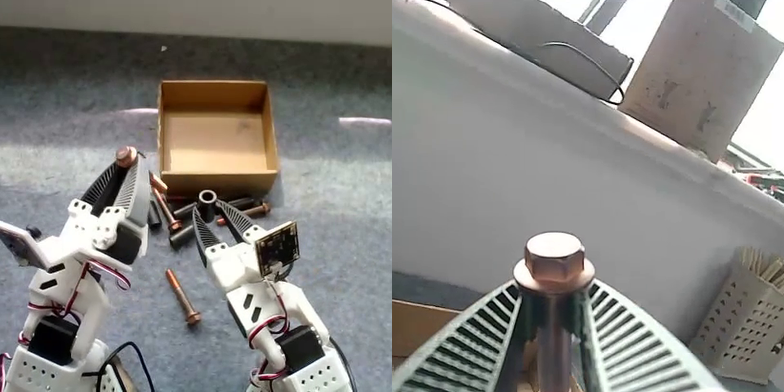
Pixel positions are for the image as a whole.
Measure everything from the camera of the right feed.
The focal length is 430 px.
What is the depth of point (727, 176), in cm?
56.1
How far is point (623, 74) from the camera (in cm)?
44.6
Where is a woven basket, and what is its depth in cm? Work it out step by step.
Location: (756, 316)
Edge pixels: (725, 375), (774, 287)
Apparent size = √((774 - 725)² + (375 - 287)²) = 101 px
Physical size ≈ 15.6 cm
Depth = focal length × physical size / apparent size = 430 × 15.6 / 101 = 66.4 cm
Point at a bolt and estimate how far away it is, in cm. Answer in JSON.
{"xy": [552, 274], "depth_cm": 11.8}
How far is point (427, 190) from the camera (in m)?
0.459
